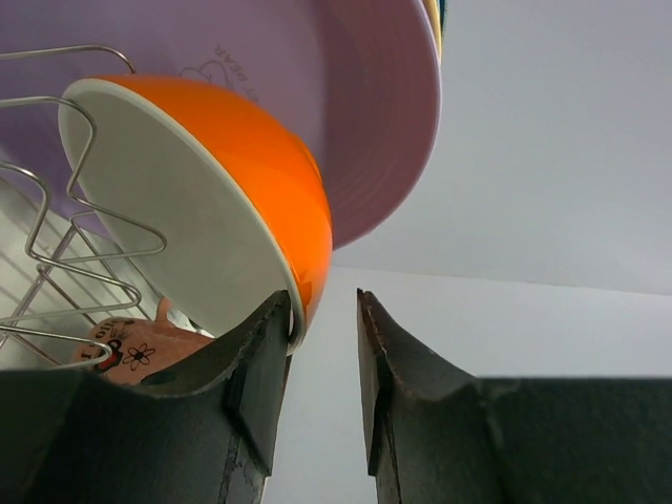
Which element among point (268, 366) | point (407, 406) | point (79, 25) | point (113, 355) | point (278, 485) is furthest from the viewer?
point (278, 485)

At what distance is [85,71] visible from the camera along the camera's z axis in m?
0.15

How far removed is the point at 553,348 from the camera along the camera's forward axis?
83.3 centimetres

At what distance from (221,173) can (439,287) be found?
86.1cm

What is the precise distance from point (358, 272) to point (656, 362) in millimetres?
634

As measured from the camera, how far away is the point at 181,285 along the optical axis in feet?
0.60

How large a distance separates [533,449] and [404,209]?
2.473 feet

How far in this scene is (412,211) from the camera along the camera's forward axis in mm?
773

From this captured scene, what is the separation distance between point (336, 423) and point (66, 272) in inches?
24.04

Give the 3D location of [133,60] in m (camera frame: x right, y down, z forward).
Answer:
(-0.079, -0.074, 0.154)

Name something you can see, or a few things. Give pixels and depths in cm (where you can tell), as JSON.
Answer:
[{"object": "lavender plate", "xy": [366, 126], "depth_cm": 18.4}, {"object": "orange bowl", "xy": [210, 200]}]

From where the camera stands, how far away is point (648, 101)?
1.802ft

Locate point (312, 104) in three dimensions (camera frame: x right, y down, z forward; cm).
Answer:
(-1.3, -6.7, 18.2)

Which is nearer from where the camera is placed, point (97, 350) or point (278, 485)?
point (97, 350)

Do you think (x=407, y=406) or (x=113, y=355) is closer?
(x=407, y=406)

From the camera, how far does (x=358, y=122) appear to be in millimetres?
184

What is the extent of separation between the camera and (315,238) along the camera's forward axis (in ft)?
0.45

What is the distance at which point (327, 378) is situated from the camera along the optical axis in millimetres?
804
